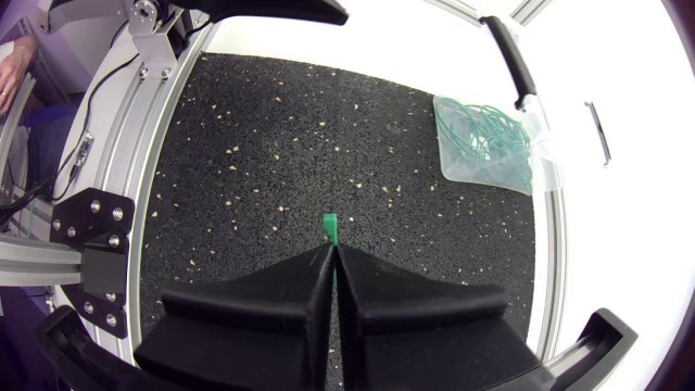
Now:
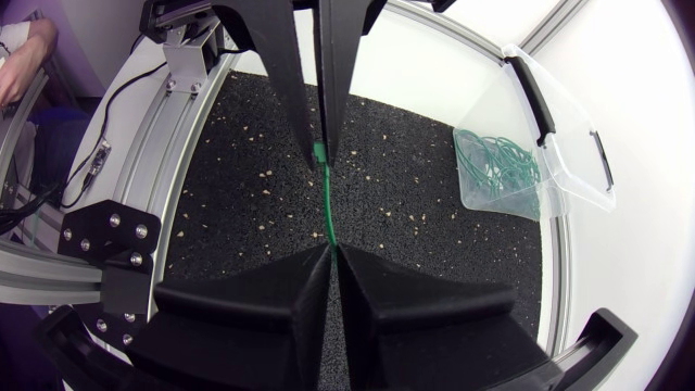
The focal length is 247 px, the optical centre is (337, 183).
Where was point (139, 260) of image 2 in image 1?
[116, 241]
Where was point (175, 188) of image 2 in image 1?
[148, 170]
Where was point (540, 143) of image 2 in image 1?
[518, 106]
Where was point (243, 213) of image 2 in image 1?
[211, 190]
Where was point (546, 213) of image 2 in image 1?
[540, 186]
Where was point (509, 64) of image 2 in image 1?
[485, 25]
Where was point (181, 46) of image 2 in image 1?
[153, 33]
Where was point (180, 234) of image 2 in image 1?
[154, 214]
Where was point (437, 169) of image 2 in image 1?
[414, 139]
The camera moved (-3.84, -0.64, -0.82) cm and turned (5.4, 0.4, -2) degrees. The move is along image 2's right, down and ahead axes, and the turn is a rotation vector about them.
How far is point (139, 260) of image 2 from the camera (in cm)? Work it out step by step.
In image 1: (116, 241)
Lens distortion: too large to triangulate
Depth ≈ 17.2 cm
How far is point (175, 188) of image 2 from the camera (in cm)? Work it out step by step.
In image 1: (148, 170)
Lens distortion: too large to triangulate
Depth ≈ 22.6 cm
